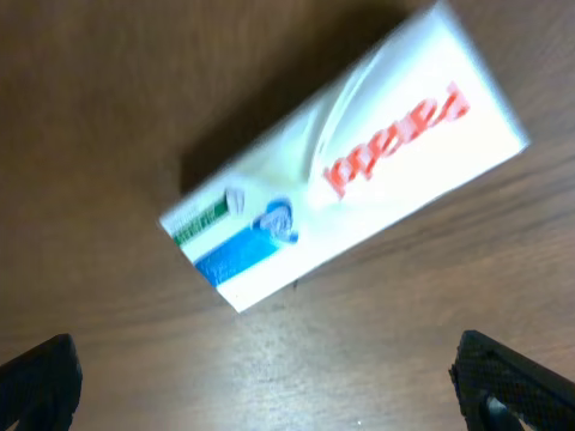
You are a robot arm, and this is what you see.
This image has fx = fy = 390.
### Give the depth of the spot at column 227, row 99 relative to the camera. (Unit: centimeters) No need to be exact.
Roughly 15 centimeters from the viewpoint.

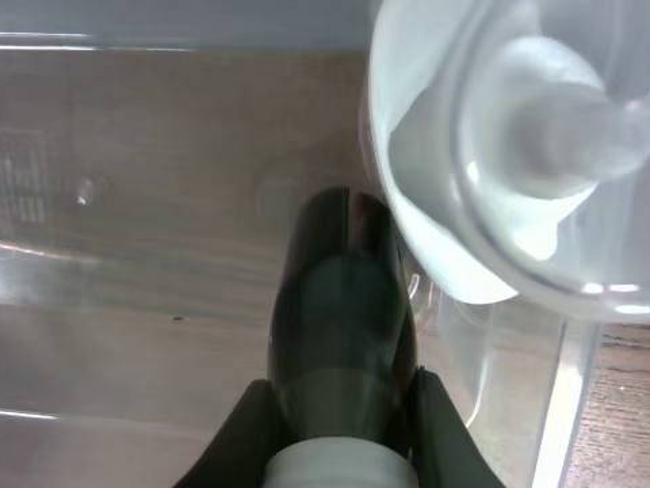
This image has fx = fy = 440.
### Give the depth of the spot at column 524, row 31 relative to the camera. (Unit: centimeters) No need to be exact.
Roughly 15 centimeters from the viewpoint.

